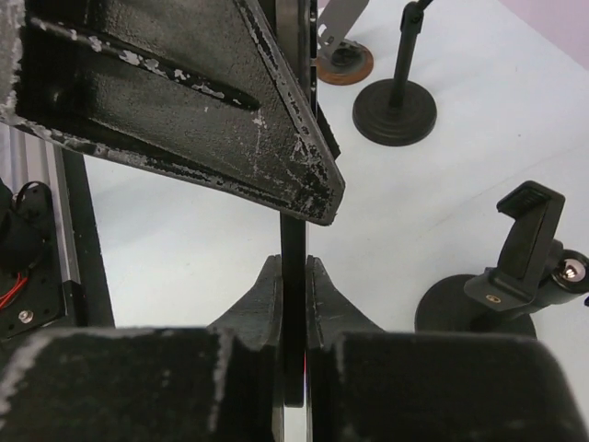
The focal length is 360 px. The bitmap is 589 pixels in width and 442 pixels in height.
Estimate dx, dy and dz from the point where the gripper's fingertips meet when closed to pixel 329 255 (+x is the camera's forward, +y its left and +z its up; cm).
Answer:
(26.2, -3.7, -1.9)

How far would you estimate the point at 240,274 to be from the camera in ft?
1.349

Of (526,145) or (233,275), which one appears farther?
(526,145)

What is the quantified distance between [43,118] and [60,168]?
0.522 metres

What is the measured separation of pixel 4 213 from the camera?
0.366 m

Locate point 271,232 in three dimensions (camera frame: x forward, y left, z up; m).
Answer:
(0.433, 0.032, -0.010)

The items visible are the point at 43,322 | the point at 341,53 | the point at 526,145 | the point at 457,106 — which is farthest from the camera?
the point at 341,53

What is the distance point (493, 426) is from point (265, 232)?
40.8 cm

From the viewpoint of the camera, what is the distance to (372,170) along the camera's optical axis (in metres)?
0.460

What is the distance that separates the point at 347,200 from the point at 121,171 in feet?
1.038

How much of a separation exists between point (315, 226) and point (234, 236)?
9.8 cm

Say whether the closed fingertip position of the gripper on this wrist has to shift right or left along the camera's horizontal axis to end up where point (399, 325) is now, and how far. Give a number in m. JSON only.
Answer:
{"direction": "right", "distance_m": 0.105}

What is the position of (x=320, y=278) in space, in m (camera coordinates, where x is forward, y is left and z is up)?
(0.115, -0.007, -0.017)

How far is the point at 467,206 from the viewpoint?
42.4cm

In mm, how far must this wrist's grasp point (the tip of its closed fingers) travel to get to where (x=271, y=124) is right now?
73

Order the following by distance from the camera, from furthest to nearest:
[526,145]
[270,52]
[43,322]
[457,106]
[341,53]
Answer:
[341,53] → [457,106] → [526,145] → [43,322] → [270,52]

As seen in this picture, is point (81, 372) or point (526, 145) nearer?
point (81, 372)

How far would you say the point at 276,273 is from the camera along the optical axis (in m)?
0.120

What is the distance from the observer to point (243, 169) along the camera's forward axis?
0.306 feet

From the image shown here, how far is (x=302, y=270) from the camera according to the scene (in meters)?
0.112

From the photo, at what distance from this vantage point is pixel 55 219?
18.30 inches

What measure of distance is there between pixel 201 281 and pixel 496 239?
33.7cm

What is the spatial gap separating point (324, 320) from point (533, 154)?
0.479 m

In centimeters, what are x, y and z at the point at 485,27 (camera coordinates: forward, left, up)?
(56.3, -29.6, 31.1)

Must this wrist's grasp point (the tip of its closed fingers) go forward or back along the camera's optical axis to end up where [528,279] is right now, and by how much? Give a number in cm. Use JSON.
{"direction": "forward", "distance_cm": 3.8}

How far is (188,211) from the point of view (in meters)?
0.458

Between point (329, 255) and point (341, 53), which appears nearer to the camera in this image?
point (329, 255)
